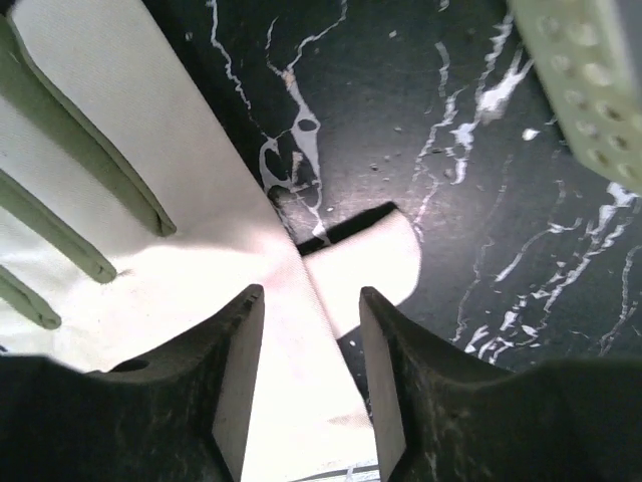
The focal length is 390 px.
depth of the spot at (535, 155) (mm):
175
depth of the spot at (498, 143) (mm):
168
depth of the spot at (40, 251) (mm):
149
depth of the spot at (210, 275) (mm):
166
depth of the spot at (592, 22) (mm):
107
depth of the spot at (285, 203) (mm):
167
